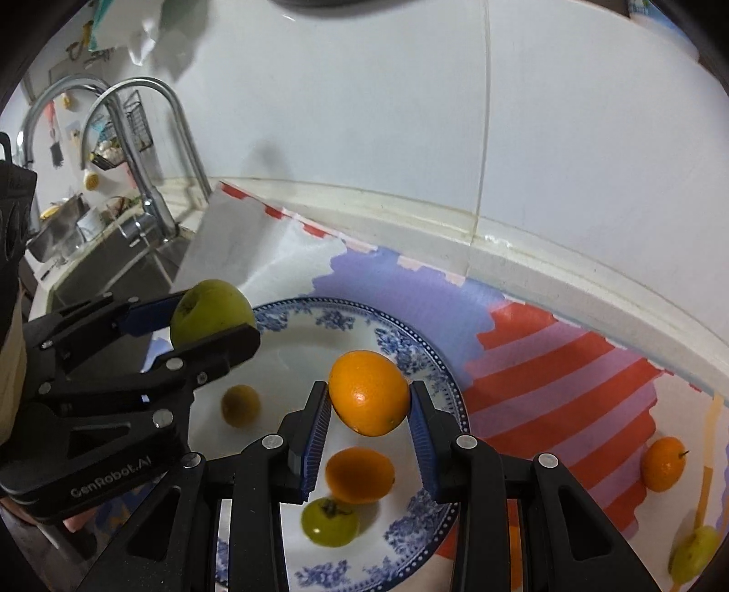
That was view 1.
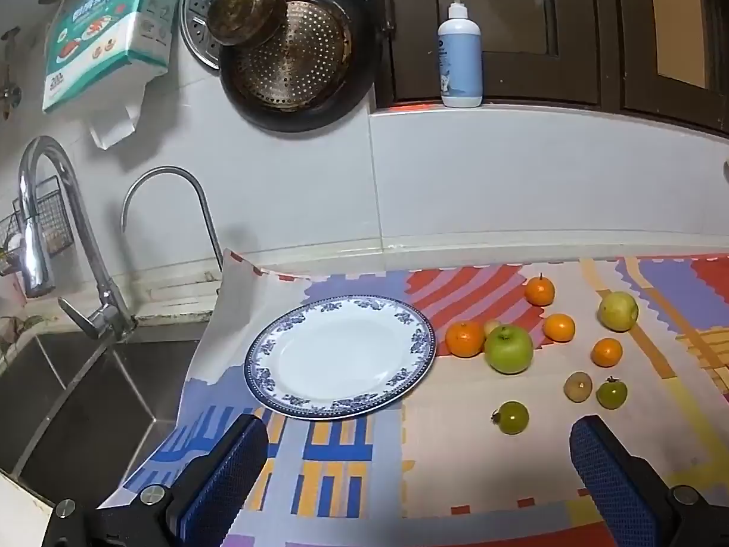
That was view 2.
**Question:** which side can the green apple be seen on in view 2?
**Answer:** right

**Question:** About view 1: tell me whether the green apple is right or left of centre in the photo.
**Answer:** left

